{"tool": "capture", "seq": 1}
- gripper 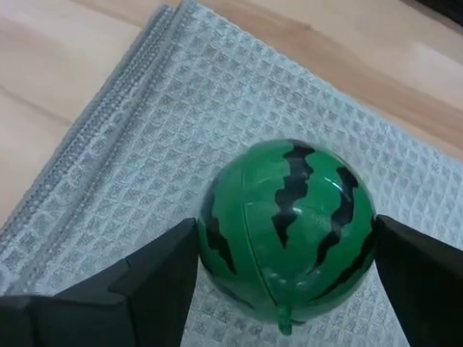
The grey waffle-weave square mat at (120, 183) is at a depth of 0.13 m.
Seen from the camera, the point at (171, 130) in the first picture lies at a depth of 0.14 m.
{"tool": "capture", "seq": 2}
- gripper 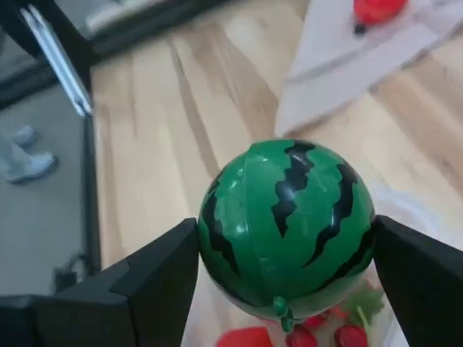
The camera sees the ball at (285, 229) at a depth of 0.08 m.
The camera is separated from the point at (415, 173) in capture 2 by 0.26 m.
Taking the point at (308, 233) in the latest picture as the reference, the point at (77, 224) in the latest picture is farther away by 0.28 m.
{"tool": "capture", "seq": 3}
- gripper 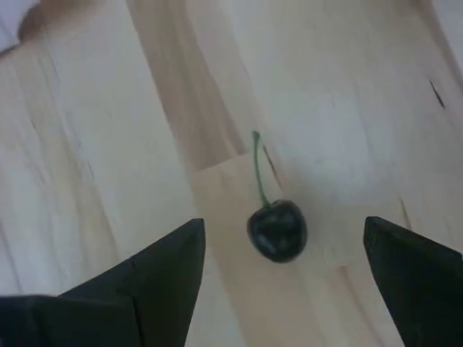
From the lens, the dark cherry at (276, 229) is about 0.13 m away.
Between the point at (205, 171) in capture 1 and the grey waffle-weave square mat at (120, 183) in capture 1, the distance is 0.03 m.
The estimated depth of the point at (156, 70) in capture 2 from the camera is 0.48 m.
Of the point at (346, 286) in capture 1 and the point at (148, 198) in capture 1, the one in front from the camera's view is the point at (346, 286) in capture 1.
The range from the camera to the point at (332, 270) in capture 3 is 0.14 m.
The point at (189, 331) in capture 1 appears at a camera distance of 0.12 m.
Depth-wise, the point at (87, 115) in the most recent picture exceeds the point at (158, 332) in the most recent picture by 0.10 m.
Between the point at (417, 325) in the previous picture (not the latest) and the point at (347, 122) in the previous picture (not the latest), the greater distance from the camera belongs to the point at (347, 122) in the previous picture (not the latest).
